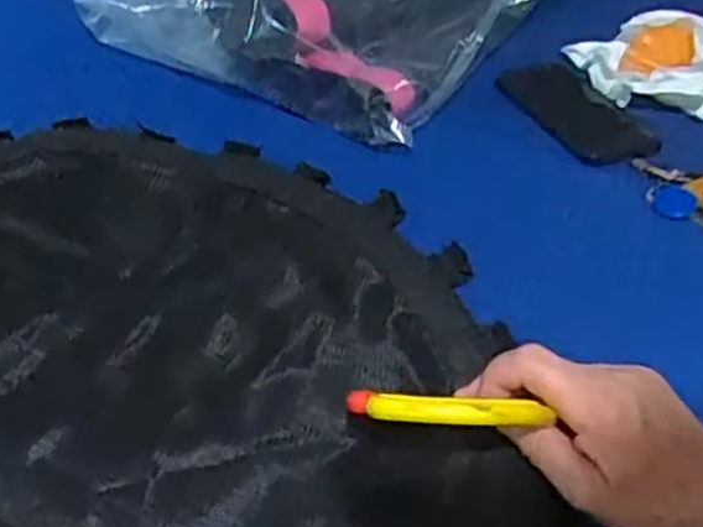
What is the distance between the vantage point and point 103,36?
0.91m

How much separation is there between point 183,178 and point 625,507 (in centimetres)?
42.8

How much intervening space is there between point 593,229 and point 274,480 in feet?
1.10

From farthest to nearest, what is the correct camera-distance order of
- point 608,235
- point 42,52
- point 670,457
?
point 42,52 → point 608,235 → point 670,457

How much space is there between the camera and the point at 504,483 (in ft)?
1.62

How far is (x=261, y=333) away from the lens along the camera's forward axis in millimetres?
593

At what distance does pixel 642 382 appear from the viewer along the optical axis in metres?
0.48

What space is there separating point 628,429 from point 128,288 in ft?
1.19

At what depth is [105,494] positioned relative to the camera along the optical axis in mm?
493

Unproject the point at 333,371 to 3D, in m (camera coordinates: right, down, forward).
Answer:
(-0.012, 0.071, 0.565)

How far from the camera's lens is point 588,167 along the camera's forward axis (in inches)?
28.66

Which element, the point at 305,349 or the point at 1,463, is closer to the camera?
the point at 1,463

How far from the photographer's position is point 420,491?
0.50 metres

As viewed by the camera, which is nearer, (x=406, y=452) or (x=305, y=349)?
(x=406, y=452)

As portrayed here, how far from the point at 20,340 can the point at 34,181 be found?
0.650ft

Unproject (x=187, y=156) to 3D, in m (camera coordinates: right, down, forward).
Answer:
(-0.143, -0.093, 0.744)

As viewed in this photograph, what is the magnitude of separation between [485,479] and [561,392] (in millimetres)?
68

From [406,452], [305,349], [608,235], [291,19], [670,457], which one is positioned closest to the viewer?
[670,457]

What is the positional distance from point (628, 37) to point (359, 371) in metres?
0.47

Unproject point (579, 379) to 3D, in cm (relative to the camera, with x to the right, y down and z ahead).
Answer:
(12.1, 6.2, 47.2)

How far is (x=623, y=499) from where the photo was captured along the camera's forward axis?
459 mm

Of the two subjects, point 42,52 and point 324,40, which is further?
point 42,52

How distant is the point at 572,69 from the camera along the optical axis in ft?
2.81
